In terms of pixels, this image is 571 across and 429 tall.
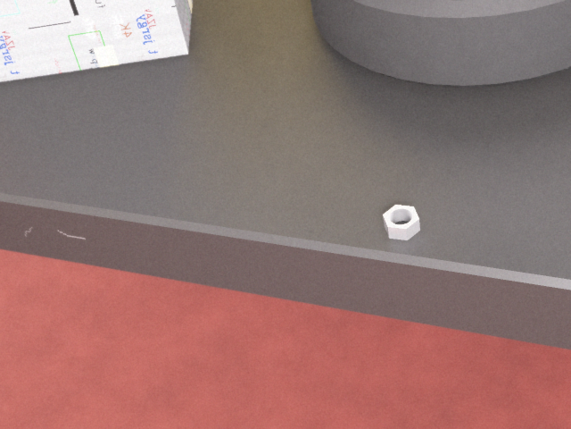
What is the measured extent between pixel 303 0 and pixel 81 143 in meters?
0.111

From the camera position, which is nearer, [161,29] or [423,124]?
[423,124]

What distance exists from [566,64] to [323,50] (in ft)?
0.295

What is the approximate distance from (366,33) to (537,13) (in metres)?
0.058

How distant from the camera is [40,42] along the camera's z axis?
15.13 inches

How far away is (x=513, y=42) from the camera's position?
330 millimetres

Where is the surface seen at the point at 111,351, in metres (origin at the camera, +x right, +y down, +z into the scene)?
(-0.215, 0.169, 1.244)

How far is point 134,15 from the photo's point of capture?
37.7cm

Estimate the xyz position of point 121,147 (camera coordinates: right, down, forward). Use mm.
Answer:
(-58, -23, 354)

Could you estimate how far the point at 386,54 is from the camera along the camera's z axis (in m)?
0.347

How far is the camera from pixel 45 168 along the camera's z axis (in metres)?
0.352

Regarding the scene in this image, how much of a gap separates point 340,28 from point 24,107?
0.123 meters

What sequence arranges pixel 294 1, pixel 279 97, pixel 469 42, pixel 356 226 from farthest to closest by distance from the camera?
pixel 294 1, pixel 279 97, pixel 469 42, pixel 356 226

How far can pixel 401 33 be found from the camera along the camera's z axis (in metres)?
0.337

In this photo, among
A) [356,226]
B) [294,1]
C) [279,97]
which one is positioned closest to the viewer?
[356,226]

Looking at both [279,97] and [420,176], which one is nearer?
[420,176]

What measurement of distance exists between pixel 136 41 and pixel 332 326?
863 millimetres

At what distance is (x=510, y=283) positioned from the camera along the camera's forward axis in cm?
28.5

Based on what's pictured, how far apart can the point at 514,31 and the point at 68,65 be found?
0.563ft

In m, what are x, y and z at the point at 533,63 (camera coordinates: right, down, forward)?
(0.082, -0.050, 0.336)

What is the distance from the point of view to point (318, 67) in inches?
14.59

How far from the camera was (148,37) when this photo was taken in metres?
0.384

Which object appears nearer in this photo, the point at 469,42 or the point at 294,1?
the point at 469,42
